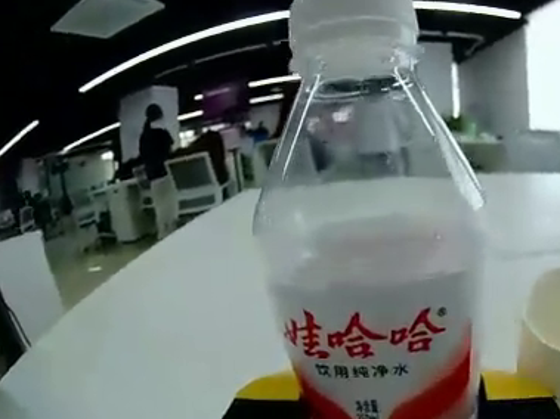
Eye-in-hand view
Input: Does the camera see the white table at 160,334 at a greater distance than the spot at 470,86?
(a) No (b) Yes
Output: a
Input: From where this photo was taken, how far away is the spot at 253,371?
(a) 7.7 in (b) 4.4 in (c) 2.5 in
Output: a
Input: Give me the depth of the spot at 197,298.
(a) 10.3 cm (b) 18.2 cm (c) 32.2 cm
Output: c
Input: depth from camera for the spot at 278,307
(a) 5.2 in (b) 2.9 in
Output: b
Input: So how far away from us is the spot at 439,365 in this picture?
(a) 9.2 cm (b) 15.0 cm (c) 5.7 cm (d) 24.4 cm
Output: c
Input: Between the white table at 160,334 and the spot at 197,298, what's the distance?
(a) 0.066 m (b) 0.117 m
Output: a
